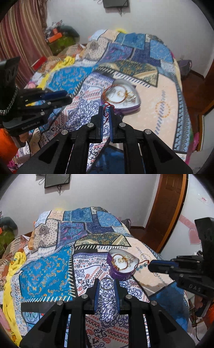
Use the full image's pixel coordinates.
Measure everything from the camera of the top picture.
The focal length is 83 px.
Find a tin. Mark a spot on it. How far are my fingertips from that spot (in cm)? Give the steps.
Where the fingertips would meet: pixel (104, 111), depth ≈ 12.9 cm
Tin: pixel (132, 106), depth ≈ 18.1 cm
Ahead = object depth − fingertip depth = 18.1 − 12.9 = 5.2 cm
Right of the fingertips ≈ 6.3 cm
Down from the fingertips ≈ 0.4 cm
Total distance = √(ahead² + right² + down²) = √(5.2² + 6.3² + 0.4²) = 8.2 cm
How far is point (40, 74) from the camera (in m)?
0.707
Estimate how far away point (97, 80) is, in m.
0.285
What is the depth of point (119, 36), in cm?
63.0
